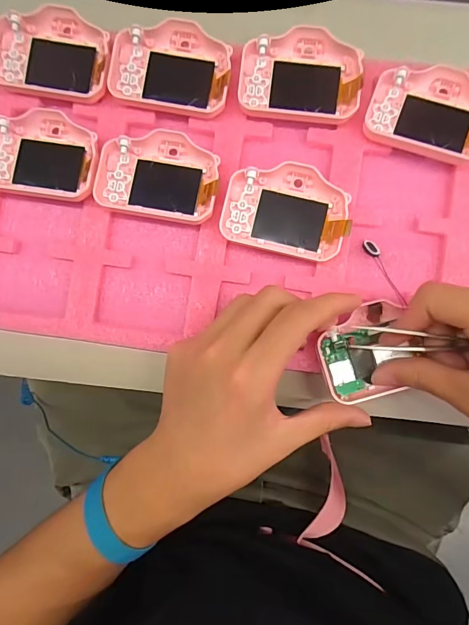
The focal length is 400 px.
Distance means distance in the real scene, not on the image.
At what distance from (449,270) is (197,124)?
20.8 centimetres

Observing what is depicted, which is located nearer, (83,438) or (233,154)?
(233,154)

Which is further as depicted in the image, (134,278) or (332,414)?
(134,278)

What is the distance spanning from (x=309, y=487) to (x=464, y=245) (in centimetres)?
26.4

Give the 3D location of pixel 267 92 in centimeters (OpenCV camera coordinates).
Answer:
(2.4, -15.8, 29.1)

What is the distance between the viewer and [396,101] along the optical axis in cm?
28.9

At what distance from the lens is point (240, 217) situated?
28.7 cm

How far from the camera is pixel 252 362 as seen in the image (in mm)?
219

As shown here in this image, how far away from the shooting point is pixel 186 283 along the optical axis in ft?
0.969

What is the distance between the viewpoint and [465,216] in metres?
0.284

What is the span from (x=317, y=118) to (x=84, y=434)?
0.398m

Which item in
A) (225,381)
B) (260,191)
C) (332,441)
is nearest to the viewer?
(225,381)

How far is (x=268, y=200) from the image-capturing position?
28.8 cm

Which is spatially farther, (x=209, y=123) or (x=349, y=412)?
(x=209, y=123)

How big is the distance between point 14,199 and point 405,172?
291 mm

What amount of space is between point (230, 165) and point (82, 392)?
0.993 ft

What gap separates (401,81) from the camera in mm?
283

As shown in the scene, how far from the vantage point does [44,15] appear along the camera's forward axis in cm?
29.4

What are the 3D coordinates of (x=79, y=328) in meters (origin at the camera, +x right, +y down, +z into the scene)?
(-0.112, 0.012, 0.291)

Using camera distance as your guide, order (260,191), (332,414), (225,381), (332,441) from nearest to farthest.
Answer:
(225,381) < (332,414) < (260,191) < (332,441)

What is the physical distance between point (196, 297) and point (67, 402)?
0.249m

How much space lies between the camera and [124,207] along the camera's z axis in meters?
0.289

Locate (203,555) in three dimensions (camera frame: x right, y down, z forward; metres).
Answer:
(-0.025, 0.196, 0.327)
